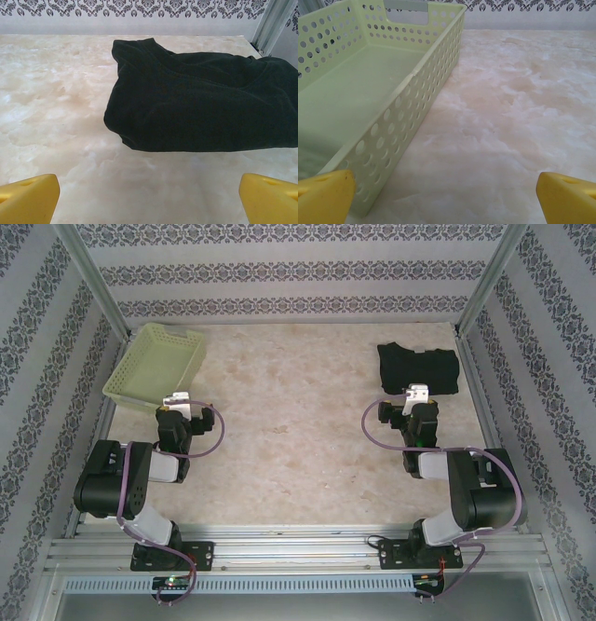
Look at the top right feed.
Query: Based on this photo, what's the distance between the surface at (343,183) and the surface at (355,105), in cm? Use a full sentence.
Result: The direct distance between the surface at (343,183) and the surface at (355,105) works out to 17.4 cm.
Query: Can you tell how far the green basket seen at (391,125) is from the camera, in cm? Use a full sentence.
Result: The green basket seen at (391,125) appears at a camera distance of 13.7 cm.
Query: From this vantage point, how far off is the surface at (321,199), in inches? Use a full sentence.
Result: Seen from the camera, the surface at (321,199) lies at a depth of 2.8 in.
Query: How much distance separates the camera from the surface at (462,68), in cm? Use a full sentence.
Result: The surface at (462,68) has a depth from the camera of 29.8 cm.
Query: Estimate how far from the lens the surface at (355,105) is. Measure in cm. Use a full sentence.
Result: The depth of the surface at (355,105) is 24.0 cm.
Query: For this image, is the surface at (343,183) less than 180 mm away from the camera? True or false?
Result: True
